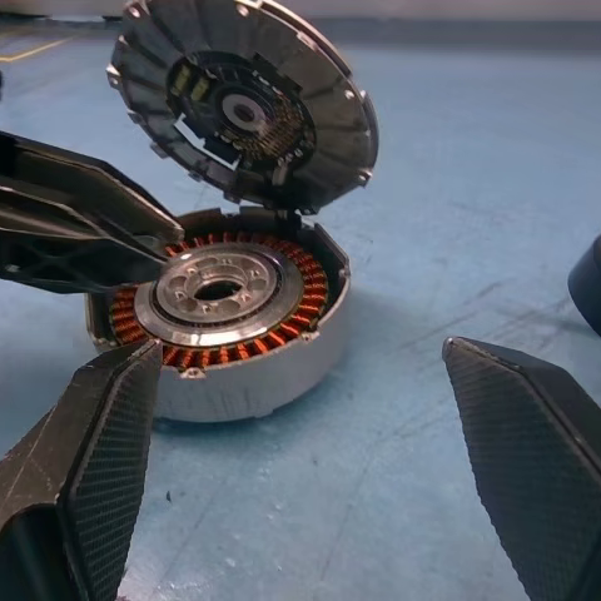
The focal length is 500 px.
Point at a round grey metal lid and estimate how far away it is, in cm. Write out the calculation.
Pixel: (237, 88)
Opposite edges: (111, 60), (377, 137)
Size in pixels = √((377 − 111)² + (137 − 60)²) = 277 px
True size ≈ 8.9 cm
Depth = focal length × true size / size in pixels = 500 × 8.9 / 277 = 16.1 cm
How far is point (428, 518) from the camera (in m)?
0.138
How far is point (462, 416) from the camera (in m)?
0.098
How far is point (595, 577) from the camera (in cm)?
6.2
